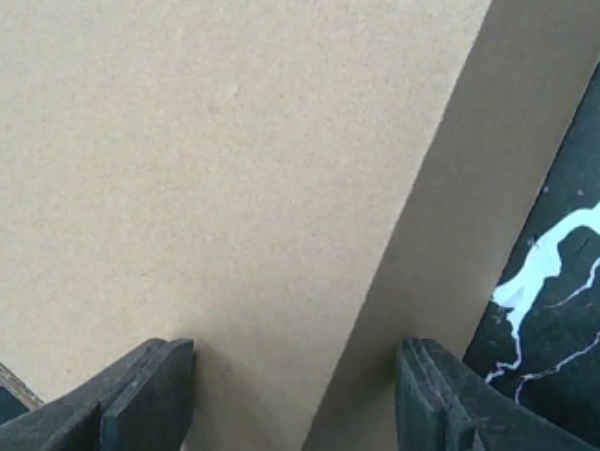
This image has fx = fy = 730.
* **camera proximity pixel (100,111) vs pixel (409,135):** pixel (409,135)
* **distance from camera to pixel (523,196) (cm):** 16.3
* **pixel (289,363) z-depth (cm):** 13.3
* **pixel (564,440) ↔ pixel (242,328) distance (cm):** 6.9
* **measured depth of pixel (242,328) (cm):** 13.9
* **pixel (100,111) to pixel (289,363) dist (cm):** 7.4
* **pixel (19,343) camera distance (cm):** 17.8
